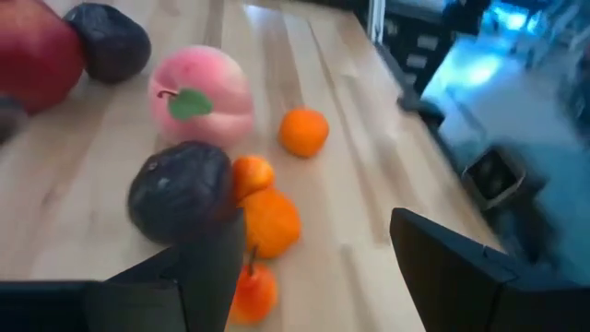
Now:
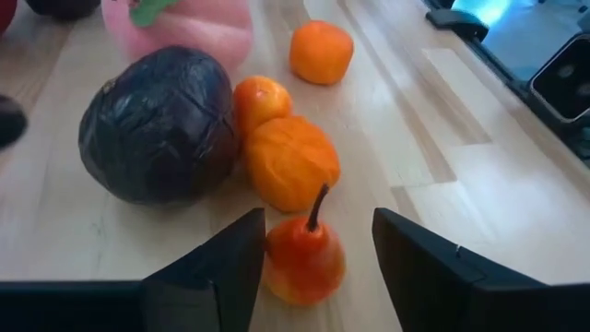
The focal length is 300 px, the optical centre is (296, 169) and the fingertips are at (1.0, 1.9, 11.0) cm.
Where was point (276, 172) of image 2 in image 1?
[256, 231]
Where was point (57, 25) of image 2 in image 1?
[104, 86]
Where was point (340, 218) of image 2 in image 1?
[295, 267]
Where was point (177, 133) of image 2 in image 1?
[194, 206]
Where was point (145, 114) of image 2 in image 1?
[176, 193]
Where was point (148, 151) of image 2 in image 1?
[175, 216]
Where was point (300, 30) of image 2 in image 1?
[289, 115]
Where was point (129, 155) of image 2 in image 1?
[163, 216]
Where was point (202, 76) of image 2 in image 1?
[213, 167]
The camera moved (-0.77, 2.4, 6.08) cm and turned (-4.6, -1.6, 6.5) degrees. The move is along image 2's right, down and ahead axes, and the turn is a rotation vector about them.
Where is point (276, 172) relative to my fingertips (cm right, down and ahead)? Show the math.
In image 1: (256, 231)
Lens distortion: small
With the camera's turn undone = (256, 231) rotated by (4.6, 1.6, -6.5) degrees = (271, 210)
Disparity in y = 210 - 172 = 38 px
Pixels from centre = 210 - 169 = 41 px
Depth = (focal length * move down - pixels from centre * move ahead) / disparity = (300 * 2.4 - 41 * 6.08) / 38 = (720 - 249.28) / 38 = 470.72 / 38 = 12.4 cm
Right of the camera = (x - centre x) * depth / focal length = (276 - 296) * 12.4 / 300 = -0.8 cm
Down from the camera = (y - centre y) * depth / focal length = (172 - 169) * 12.4 / 300 = 0.1 cm
Offset = (right, down, depth) - fingertips = (-0.8, 0.1, 12.4) - (1.0, 1.9, 11.0) = (-1.8, -1.8, 1.4) cm
If I closed now, would that point be between the fingertips? no
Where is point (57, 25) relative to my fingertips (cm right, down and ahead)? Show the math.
In image 1: (104, 86)
Lens distortion: small
With the camera's turn undone = (104, 86) rotated by (4.6, 1.6, -6.5) degrees = (102, 83)
Disparity in y = 83 - 25 = 58 px
Pixels from centre = 83 - 169 = -86 px
Depth = (focal length * move down - pixels from centre * move ahead) / disparity = (300 * 2.4 - (-86) * 6.08) / 58 = (720 - (-522.88)) / 58 = 1242.88 / 58 = 21.4 cm
Right of the camera ≈ -17.3 cm
Down from the camera ≈ -10.4 cm
Offset = (right, down, depth) - fingertips = (-17.3, -10.4, 21.4) - (1.0, 1.9, 11.0) = (-18.3, -12.3, 10.4) cm
If I closed now, would that point be between the fingertips? no
